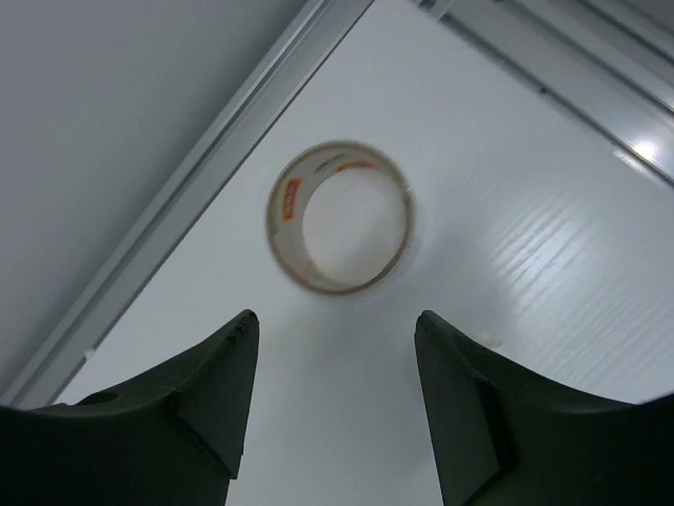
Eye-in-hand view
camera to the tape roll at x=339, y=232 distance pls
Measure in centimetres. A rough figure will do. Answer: 27 centimetres
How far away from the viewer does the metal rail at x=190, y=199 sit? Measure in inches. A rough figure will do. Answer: 12 inches
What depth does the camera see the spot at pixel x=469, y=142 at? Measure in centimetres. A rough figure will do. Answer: 25 centimetres
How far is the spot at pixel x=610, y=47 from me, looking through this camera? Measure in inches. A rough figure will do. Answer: 9 inches
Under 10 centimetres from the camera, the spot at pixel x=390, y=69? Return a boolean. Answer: false
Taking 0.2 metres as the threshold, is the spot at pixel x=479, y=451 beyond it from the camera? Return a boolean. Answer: false
